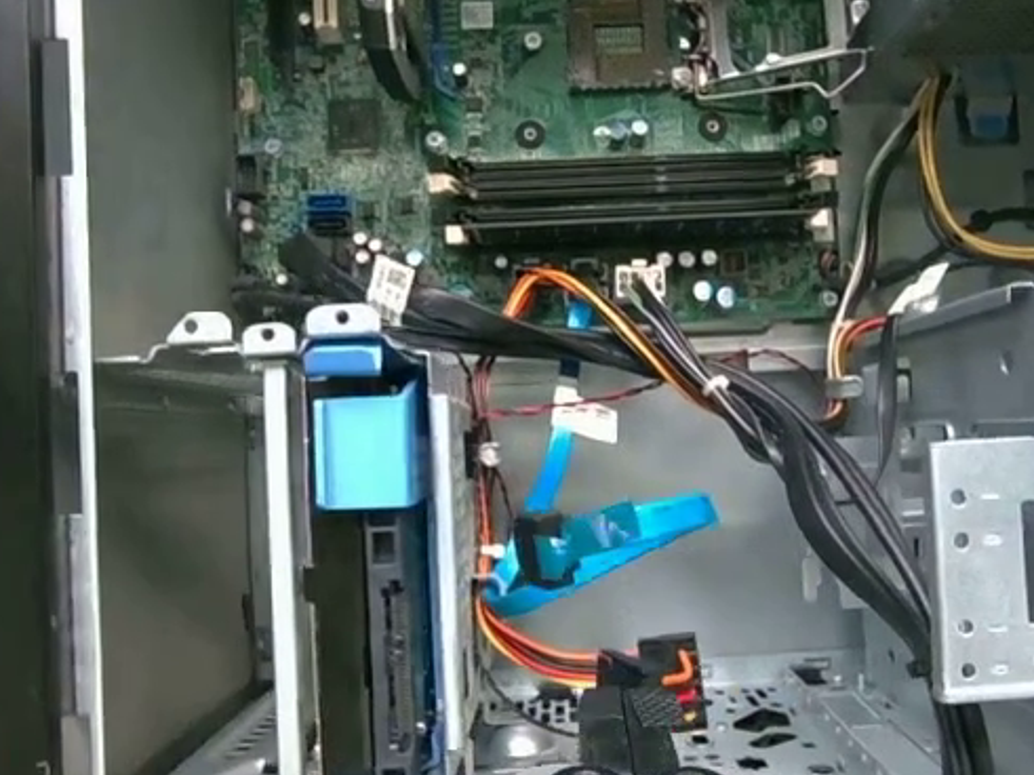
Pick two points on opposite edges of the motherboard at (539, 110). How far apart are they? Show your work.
True size ≈ 24.2 cm
Edges: (239, 110), (832, 110)
Apparent size = 832 - 239 = 593 px
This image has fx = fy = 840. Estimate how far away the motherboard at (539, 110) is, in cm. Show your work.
Distance = focal length * true size / apparent size = 840 * 24.2 / 593 = 34.3 cm
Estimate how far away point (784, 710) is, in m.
0.31
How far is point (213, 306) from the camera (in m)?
0.31
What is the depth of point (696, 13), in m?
0.34
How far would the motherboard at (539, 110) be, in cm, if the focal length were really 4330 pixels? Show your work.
Distance = focal length * true size / apparent size = 4330 * 24.2 / 593 = 176.7 cm
